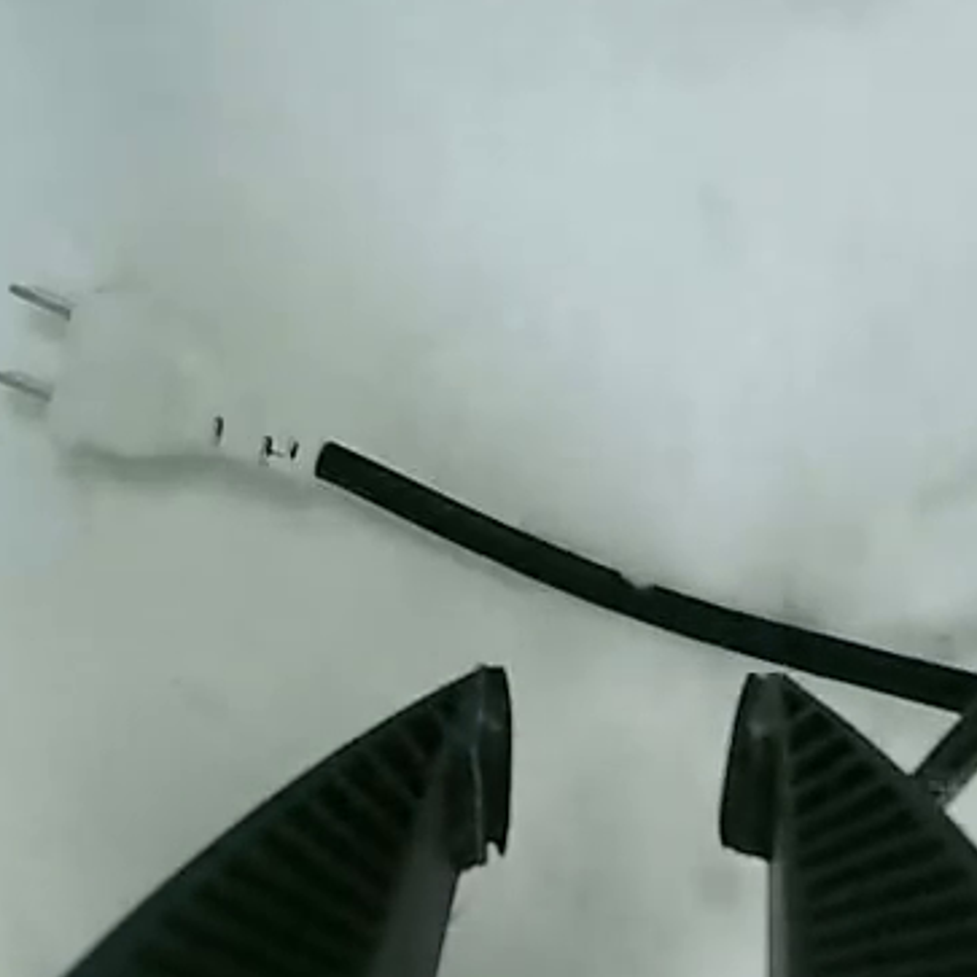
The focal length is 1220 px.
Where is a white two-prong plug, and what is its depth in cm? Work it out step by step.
Pixel: (133, 391)
Edges: (150, 455), (162, 305)
Apparent size = sqrt((162 - 150)^2 + (455 - 305)^2) = 150 px
Physical size ≈ 2.4 cm
Depth = focal length * physical size / apparent size = 1220 * 2.4 / 150 = 19.5 cm
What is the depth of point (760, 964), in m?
0.17
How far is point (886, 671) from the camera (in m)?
0.16
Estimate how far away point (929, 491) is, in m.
0.16
